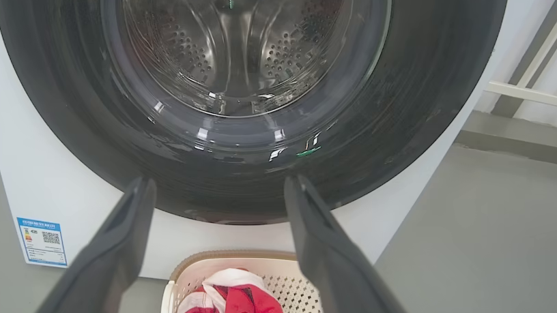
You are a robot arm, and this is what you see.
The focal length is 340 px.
What is the depth value of the point at (372,116)? (Unit: millimetres) Don't use digits.
Answer: Four hundred thirteen millimetres.
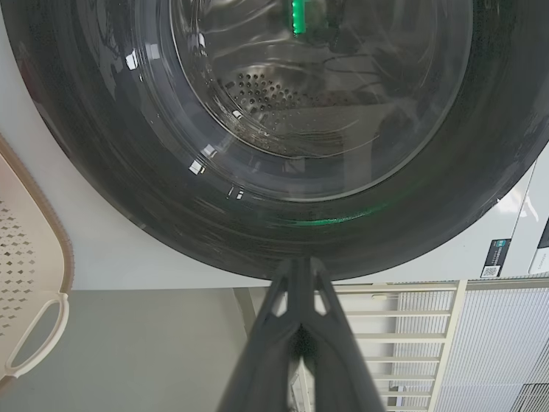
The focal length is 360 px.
What is the depth value of the point at (32,308)? (Unit: millimetres) Don't use digits.
Answer: Four hundred forty millimetres.
